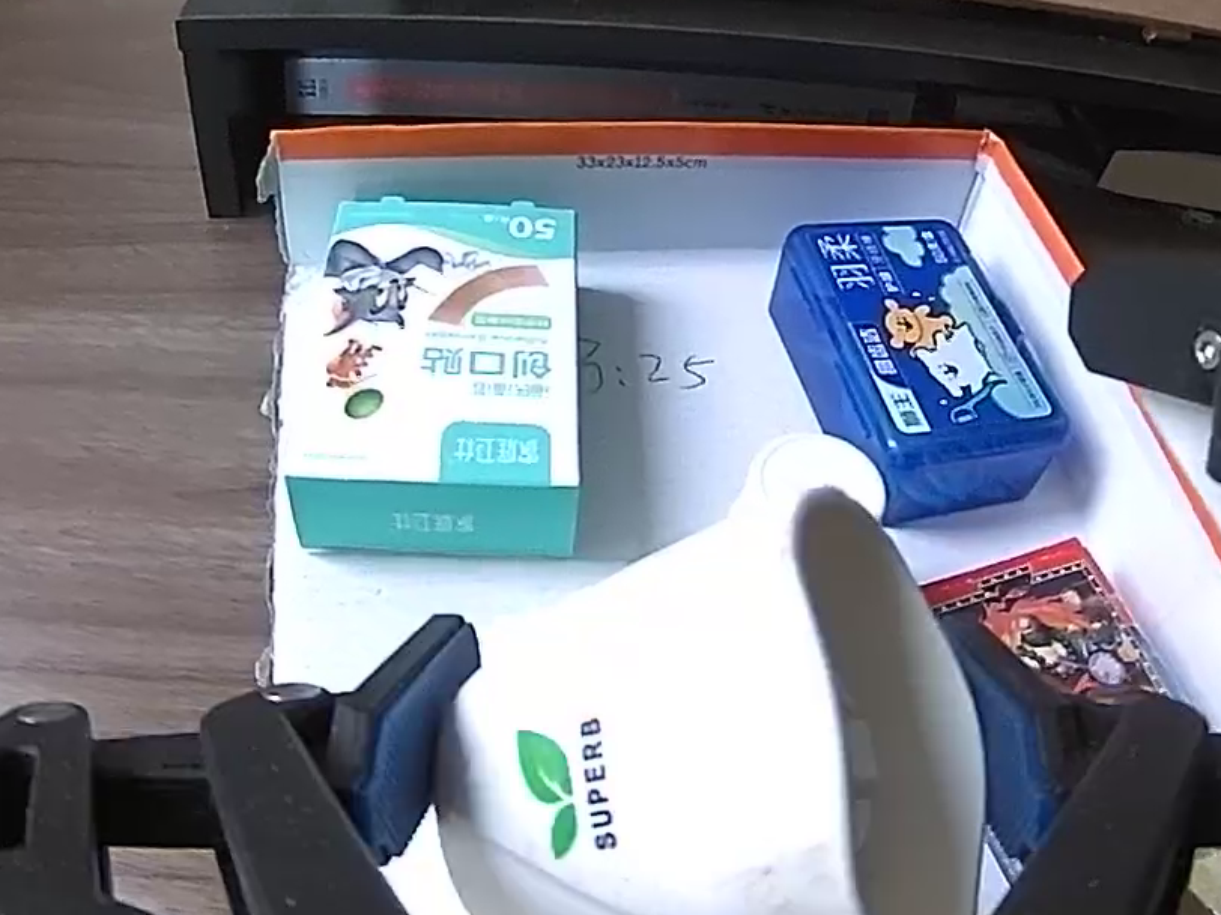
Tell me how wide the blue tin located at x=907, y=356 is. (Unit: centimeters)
6.4 cm.

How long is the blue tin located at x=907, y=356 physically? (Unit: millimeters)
93 mm.

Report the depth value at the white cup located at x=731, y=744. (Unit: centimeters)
9.9 cm.

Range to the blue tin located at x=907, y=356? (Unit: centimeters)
29.9 cm.

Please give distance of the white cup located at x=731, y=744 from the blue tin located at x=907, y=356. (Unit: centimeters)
21.0 cm.

